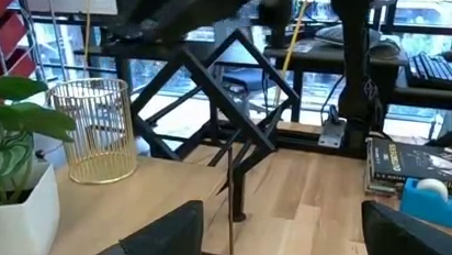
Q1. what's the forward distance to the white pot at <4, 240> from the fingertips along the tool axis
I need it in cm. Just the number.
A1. 15

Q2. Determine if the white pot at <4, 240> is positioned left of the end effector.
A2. Yes.

